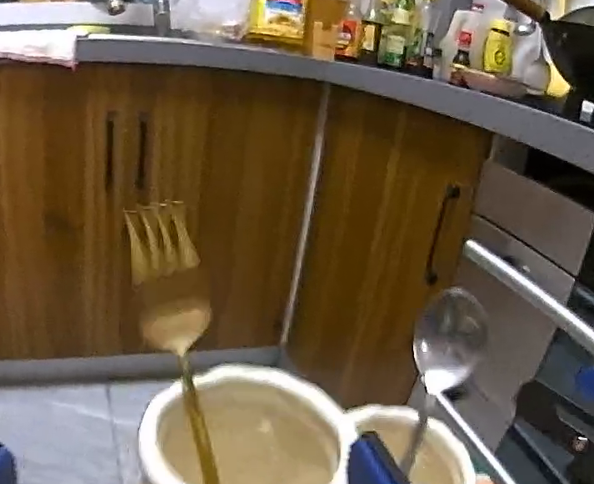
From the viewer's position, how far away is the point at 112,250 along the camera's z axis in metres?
1.00

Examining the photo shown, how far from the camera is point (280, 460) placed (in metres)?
0.22

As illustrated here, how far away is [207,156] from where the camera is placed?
3.310 feet

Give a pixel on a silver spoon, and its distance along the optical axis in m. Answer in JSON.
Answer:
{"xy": [448, 341], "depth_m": 0.265}

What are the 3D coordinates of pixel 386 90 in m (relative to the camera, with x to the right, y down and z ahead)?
(0.154, -0.250, 0.822)

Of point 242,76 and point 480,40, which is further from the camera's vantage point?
point 480,40

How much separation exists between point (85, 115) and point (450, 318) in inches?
32.08

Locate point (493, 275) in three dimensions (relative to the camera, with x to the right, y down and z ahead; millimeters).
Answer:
(240, 34, 592)

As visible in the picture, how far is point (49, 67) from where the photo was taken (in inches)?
32.05

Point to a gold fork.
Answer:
(172,295)

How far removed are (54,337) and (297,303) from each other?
56.5 centimetres

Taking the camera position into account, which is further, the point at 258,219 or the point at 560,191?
the point at 258,219

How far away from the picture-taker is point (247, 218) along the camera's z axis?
1100mm

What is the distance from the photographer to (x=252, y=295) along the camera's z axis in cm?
118.5

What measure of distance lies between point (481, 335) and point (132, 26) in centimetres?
128.6

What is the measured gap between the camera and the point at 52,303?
0.99m

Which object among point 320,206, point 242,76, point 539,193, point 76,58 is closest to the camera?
point 539,193

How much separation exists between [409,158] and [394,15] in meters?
0.68

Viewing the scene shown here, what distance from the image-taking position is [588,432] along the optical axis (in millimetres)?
169
